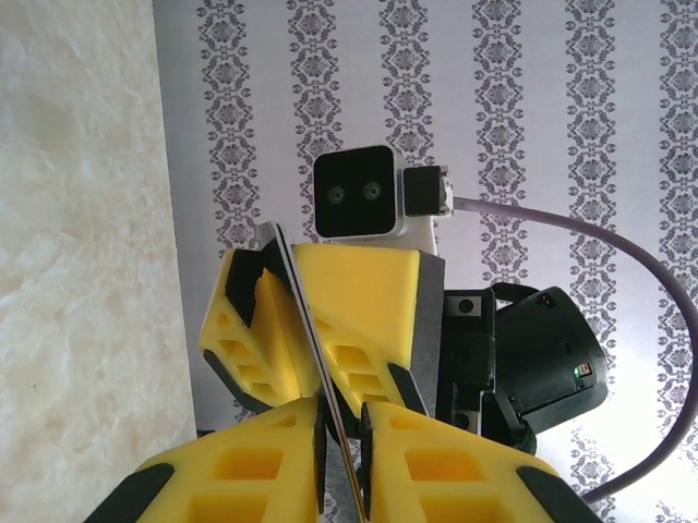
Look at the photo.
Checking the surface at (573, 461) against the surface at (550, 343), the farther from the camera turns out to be the surface at (573, 461).
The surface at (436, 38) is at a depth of 62.7 centimeters.
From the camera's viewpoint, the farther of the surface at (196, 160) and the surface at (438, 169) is the surface at (196, 160).
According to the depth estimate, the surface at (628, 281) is 65.5 centimeters from the camera.
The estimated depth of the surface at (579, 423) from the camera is 68.6 centimeters.
